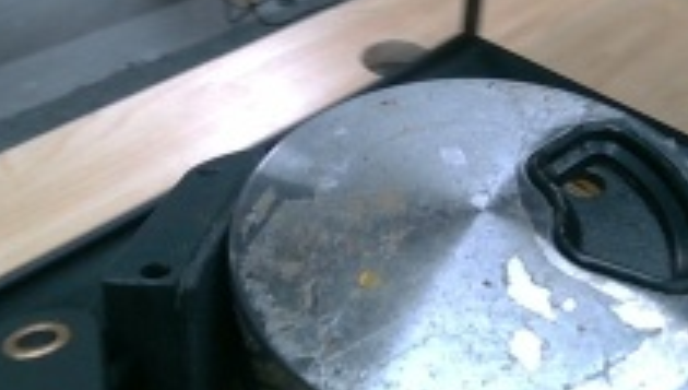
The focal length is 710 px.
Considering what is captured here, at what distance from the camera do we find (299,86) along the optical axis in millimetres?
476

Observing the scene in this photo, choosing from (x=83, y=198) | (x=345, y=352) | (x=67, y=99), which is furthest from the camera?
(x=67, y=99)

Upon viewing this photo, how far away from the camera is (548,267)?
0.074 m

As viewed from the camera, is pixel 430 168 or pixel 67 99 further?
pixel 67 99

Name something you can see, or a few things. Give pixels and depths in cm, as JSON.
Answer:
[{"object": "metal-lidded jar", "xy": [489, 293], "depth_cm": 7.2}]

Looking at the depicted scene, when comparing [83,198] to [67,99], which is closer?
[83,198]

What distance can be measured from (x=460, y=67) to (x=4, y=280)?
0.968ft

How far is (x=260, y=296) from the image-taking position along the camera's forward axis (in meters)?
0.074

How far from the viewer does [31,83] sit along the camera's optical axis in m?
1.655

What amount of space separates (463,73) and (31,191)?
26.9 centimetres

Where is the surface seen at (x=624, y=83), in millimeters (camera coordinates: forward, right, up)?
(480, 195, 77)

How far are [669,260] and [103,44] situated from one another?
187.3cm

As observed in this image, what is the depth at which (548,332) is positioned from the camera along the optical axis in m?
0.068

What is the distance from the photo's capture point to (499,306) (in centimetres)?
7.0

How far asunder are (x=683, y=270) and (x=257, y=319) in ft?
0.145

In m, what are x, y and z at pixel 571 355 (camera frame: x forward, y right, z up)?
(0.066, 0.021, -0.015)

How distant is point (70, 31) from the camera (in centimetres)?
184.1

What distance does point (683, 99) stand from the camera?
1.520ft
